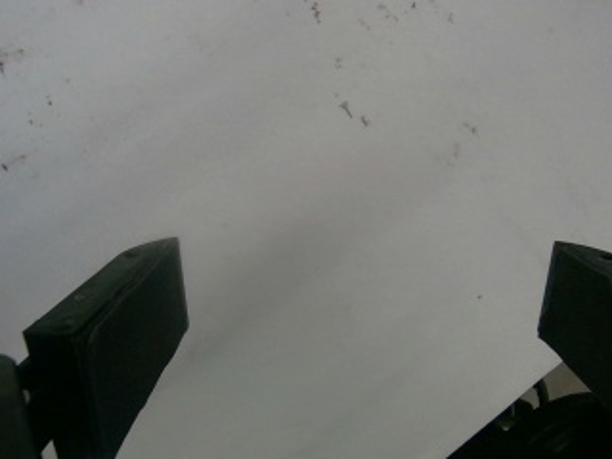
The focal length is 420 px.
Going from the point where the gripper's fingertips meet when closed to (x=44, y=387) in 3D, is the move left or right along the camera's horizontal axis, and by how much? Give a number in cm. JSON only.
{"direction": "left", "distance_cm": 5.2}

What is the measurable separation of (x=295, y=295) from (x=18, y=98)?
140 mm

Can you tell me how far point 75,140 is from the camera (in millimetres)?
174

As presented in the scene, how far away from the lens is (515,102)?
19.5 centimetres

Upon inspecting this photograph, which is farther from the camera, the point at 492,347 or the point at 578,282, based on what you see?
the point at 492,347

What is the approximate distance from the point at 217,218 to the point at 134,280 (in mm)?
106

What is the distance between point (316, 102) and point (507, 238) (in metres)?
0.111

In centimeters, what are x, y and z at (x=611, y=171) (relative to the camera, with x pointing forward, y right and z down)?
(20.2, 15.3, -2.9)

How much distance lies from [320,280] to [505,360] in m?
0.100

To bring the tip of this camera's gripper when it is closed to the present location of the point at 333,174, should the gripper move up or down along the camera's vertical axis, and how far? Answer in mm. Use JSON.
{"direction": "up", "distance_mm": 32}

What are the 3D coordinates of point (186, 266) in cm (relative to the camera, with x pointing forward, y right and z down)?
(18.1, -5.1, 1.6)

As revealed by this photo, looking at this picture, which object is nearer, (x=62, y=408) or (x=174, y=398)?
(x=62, y=408)

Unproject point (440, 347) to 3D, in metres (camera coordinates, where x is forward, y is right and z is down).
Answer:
(0.194, 0.064, 0.056)

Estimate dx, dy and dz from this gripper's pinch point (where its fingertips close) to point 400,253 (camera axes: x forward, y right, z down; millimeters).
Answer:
(78, 30, 3)

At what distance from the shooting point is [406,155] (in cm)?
19.0

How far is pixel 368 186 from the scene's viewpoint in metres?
0.188

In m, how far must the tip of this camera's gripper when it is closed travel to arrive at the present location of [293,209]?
0.076

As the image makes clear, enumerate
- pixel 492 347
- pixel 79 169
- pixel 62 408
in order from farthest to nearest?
pixel 492 347 > pixel 79 169 > pixel 62 408

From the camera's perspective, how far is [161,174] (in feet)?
0.585

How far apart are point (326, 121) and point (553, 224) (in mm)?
123

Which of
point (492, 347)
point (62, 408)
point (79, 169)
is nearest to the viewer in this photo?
point (62, 408)

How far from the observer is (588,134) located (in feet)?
0.656

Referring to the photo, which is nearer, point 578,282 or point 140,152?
point 578,282

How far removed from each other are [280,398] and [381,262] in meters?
0.076

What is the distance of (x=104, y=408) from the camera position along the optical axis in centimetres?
6.5

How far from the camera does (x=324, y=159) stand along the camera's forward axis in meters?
0.186

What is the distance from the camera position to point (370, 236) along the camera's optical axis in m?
0.189
